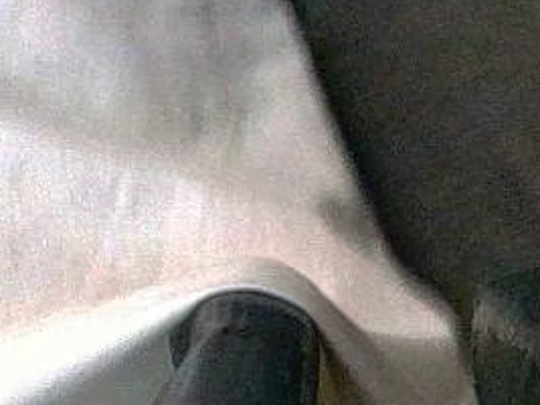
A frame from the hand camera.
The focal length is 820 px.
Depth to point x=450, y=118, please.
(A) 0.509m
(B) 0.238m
B
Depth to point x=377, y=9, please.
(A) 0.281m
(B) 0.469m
A
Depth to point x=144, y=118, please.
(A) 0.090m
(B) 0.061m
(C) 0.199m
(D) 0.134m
C
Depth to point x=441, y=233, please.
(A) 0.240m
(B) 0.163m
A
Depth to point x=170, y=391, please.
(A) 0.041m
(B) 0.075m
B
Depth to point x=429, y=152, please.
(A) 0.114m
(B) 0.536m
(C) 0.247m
C
